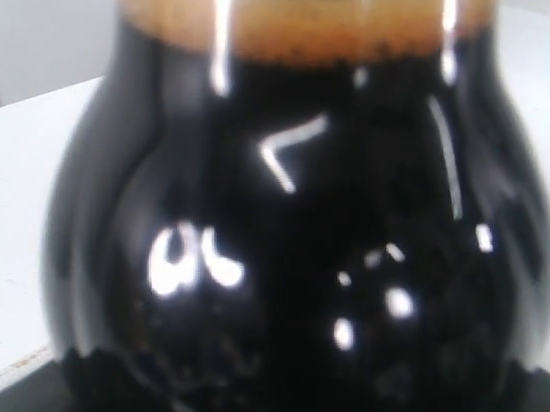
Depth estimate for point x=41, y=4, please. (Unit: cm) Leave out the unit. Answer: 75.7
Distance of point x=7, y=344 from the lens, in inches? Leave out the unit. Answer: 9.9
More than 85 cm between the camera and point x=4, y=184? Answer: No
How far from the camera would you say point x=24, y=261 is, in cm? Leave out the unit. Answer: 29.9
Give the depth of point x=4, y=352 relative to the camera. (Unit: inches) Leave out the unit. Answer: 9.7
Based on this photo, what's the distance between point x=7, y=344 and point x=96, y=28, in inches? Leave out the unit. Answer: 26.7
